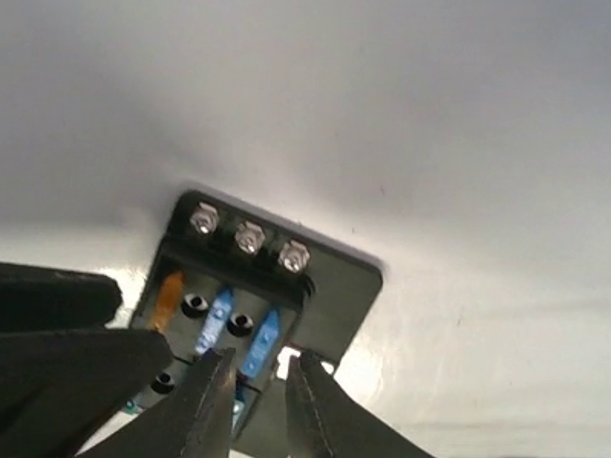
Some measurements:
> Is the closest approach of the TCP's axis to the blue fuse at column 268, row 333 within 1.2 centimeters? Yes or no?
no
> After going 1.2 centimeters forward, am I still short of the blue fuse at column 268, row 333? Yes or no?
yes
